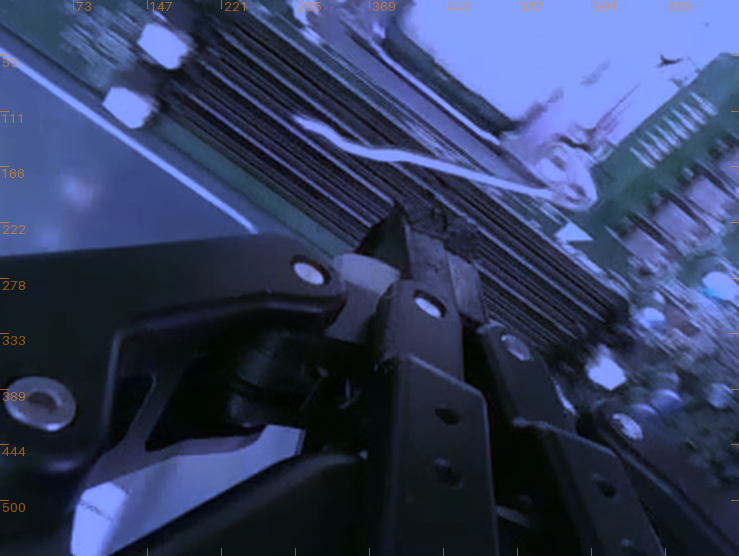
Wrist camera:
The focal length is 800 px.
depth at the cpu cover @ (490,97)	19 centimeters.
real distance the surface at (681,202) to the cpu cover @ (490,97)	6 centimeters.
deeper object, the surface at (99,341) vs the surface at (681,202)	The surface at (681,202).
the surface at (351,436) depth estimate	10 centimeters.
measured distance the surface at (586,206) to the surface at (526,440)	13 centimeters.
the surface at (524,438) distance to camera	10 centimeters.
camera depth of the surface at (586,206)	21 centimeters.
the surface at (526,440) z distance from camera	10 centimeters.
